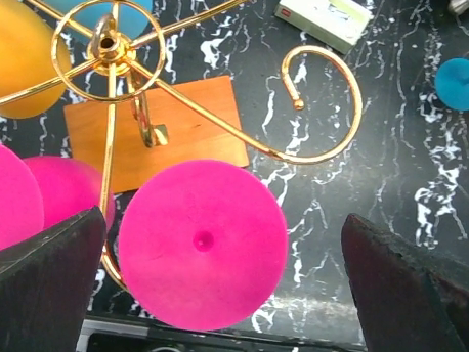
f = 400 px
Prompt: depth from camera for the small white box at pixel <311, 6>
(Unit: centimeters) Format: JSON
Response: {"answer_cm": 51.4}

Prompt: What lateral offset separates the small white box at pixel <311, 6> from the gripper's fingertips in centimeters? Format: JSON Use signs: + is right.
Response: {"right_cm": 10.9}

